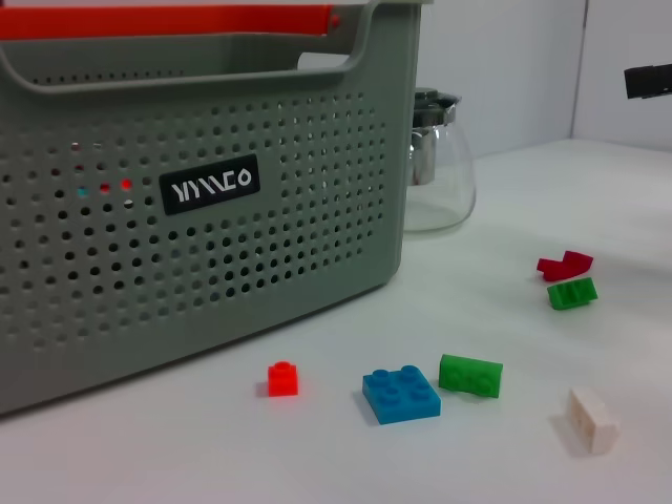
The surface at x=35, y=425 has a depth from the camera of 0.321 m.
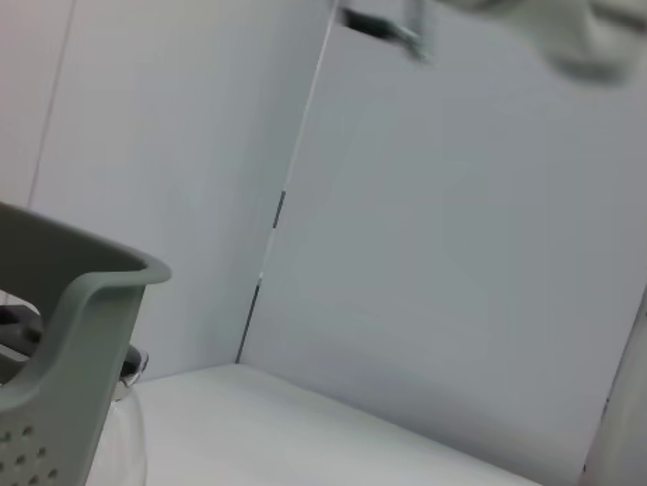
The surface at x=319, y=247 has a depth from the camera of 0.957 m.
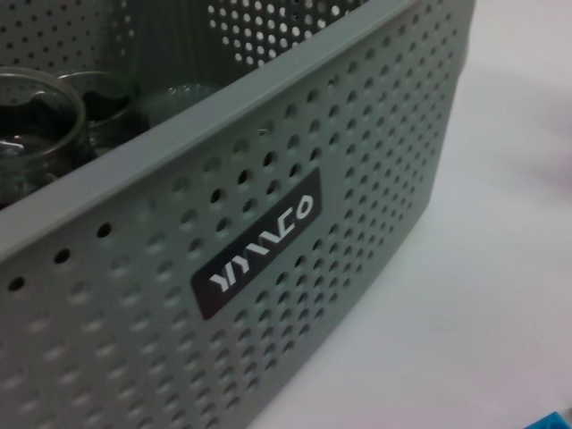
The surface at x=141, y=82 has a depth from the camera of 0.408 m.
